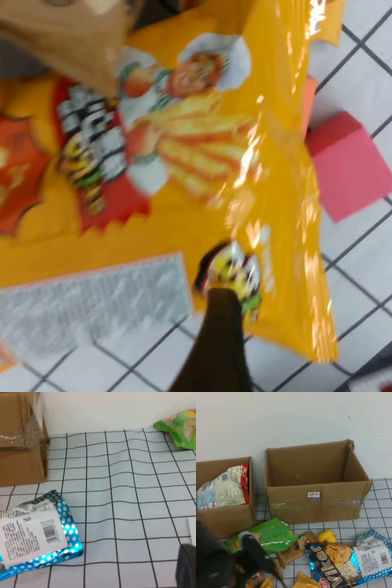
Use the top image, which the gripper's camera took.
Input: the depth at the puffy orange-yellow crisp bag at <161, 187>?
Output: about 19.3 centimetres
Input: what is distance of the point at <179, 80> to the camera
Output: about 19.2 centimetres
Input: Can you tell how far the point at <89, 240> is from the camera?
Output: about 20.3 centimetres
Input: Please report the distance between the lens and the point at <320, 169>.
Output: about 26.3 centimetres
